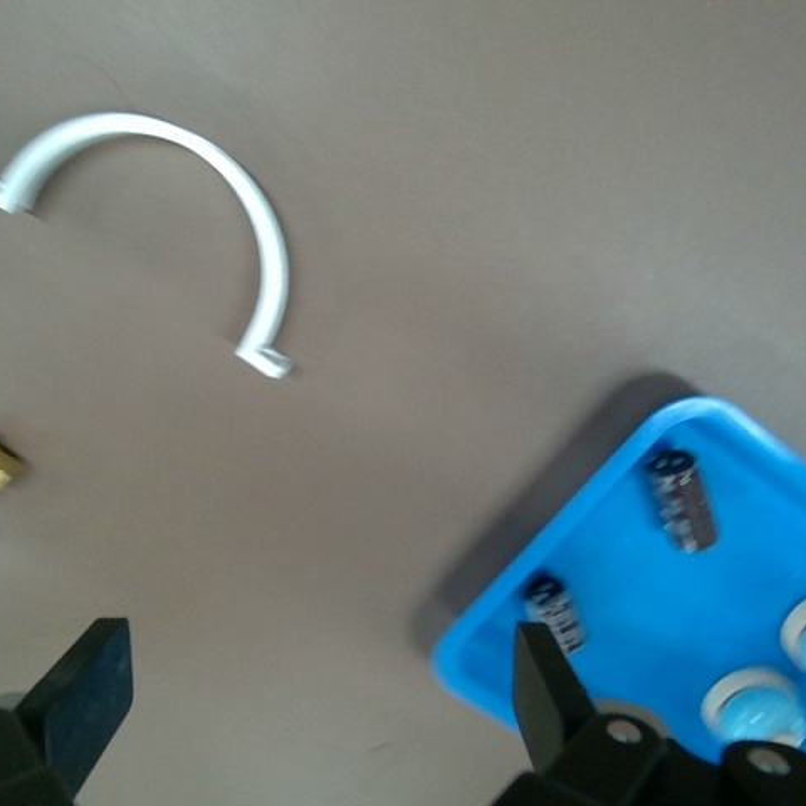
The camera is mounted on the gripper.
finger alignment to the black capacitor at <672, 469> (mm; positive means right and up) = [197, 7]
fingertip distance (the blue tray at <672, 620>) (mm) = 386
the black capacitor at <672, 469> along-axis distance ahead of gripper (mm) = 228
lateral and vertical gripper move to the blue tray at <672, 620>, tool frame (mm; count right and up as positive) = [230, -113]
